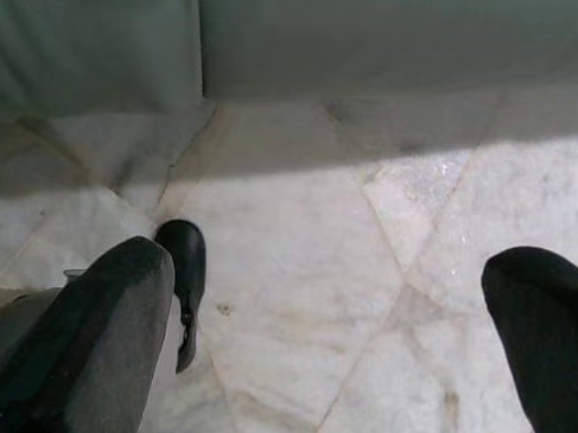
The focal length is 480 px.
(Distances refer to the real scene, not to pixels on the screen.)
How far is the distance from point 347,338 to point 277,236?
0.178 m

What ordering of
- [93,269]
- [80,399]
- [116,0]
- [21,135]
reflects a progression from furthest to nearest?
[21,135] → [116,0] → [93,269] → [80,399]

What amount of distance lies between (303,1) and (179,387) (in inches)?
22.24

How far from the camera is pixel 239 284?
64.1 centimetres

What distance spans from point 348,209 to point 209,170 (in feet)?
0.628

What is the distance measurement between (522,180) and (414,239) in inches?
6.93

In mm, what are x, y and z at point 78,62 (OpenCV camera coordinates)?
(-93, -69, 215)

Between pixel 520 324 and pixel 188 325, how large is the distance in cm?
58.5

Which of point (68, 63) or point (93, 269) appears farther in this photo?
point (68, 63)

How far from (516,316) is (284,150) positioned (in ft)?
1.802

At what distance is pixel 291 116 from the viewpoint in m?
0.623

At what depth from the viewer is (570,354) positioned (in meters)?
0.073

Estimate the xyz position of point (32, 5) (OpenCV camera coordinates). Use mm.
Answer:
(-103, -84, 193)

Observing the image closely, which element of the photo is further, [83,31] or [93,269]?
[83,31]

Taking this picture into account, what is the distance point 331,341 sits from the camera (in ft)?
2.189

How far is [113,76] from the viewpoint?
22.6 centimetres

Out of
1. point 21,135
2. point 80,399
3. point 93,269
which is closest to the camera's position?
point 80,399

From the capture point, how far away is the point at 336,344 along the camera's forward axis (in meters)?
0.669

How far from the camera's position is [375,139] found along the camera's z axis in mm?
641

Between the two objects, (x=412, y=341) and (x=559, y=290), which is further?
(x=412, y=341)

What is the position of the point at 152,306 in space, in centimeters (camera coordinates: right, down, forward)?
(-2.6, 1.7, 8.9)

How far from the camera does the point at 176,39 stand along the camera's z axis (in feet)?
0.712

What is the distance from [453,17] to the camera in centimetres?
23.1
